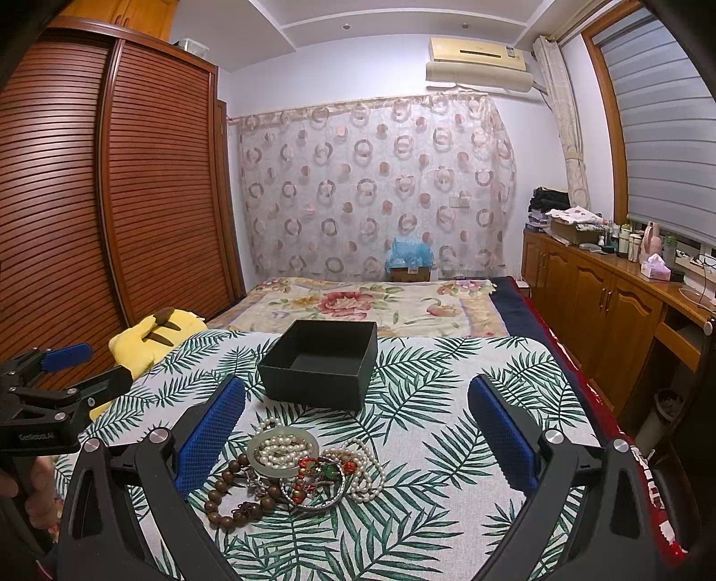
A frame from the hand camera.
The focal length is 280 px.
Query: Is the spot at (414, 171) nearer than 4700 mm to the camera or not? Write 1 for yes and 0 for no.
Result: 1
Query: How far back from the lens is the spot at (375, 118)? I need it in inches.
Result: Around 71.9 in.
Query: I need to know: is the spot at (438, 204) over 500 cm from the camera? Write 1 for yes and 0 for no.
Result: 0
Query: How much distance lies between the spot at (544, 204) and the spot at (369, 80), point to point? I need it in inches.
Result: It's about 66.7 in.
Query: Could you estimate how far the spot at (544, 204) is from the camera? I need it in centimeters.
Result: Roughly 163.2 cm from the viewpoint.
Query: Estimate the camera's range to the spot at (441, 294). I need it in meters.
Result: Roughly 1.342 m.
